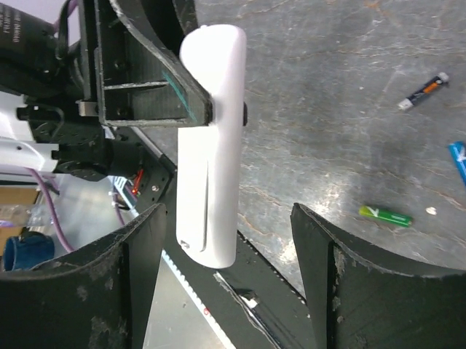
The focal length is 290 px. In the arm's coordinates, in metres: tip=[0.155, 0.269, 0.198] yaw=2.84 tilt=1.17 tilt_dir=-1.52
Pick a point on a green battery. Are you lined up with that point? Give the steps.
Green battery: pixel (386, 215)
Going straight down, the gripper lands at: (341, 214)
Error right in the picture ≈ 0.044 m
Error up in the picture ≈ -0.003 m
Picture right, in the arm's axes = (cos(yaw), sin(yaw)) = (cos(2.84), sin(2.84)) = (-0.955, 0.297)
Picture up, in the arm's axes = (-sin(yaw), cos(yaw)) = (-0.297, -0.955)
Move = error right * picture right + error up * picture up = 0.044 * (-0.955, 0.297) + (-0.003) * (-0.297, -0.955) = (-0.041, 0.016) m
Goal = tip + move = (0.155, 0.269) + (-0.041, 0.016) = (0.114, 0.285) m
Length of the move = sqrt((-0.041)^2 + 0.016^2) = 0.044 m
Lined up (within 0.02 m)? 0.044 >= 0.02, so no
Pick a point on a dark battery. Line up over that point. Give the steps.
Dark battery: pixel (422, 93)
Going straight down, the gripper lands at: (341, 214)
Error right in the picture ≈ 0.084 m
Error up in the picture ≈ 0.104 m
Picture right, in the arm's axes = (cos(yaw), sin(yaw)) = (cos(2.84), sin(2.84)) = (-0.955, 0.297)
Picture up, in the arm's axes = (-sin(yaw), cos(yaw)) = (-0.297, -0.955)
Move = error right * picture right + error up * picture up = 0.084 * (-0.955, 0.297) + 0.104 * (-0.297, -0.955) = (-0.111, -0.074) m
Goal = tip + move = (0.155, 0.269) + (-0.111, -0.074) = (0.044, 0.195) m
Length of the move = sqrt((-0.111)^2 + (-0.074)^2) = 0.133 m
Lined up before moving (within 0.02 m)? 0.133 >= 0.02, so no
